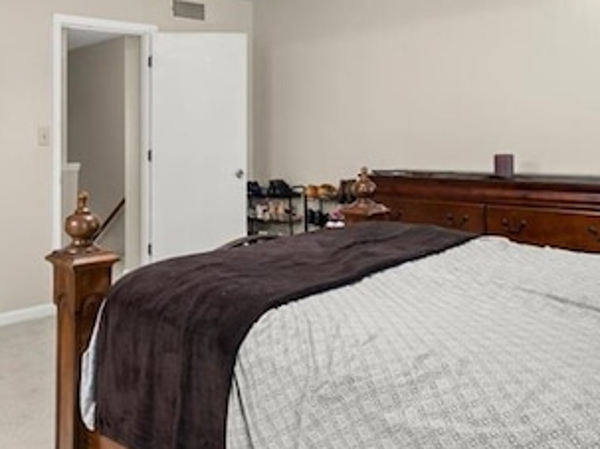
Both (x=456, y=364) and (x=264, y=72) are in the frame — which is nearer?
(x=456, y=364)

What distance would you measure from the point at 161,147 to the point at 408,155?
1779 millimetres

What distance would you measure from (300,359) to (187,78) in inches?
141

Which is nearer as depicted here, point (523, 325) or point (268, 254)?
point (523, 325)

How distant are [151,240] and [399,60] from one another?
220 cm

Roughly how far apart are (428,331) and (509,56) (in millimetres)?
2810

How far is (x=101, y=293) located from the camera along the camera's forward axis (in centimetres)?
183

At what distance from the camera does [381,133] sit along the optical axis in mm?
4371

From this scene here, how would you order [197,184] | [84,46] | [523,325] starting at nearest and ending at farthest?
[523,325] < [197,184] < [84,46]

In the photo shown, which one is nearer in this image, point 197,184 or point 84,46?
point 197,184

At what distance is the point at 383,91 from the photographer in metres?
4.32

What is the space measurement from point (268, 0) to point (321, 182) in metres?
1.61

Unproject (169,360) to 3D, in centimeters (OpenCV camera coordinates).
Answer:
(-33, 33, 153)

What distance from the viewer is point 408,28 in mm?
4132

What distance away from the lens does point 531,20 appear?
3626 mm

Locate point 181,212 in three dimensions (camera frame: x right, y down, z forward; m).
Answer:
(-0.92, -0.10, 4.64)

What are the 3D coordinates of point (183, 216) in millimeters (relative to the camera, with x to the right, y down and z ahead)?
(-905, -66, 4653)

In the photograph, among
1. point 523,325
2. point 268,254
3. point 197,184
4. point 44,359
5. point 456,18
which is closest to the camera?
point 523,325

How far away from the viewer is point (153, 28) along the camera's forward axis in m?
4.40

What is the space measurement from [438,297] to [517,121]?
239cm

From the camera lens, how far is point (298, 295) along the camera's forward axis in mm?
1570

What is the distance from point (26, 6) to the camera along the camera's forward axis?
369 centimetres

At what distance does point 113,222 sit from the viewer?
234 inches
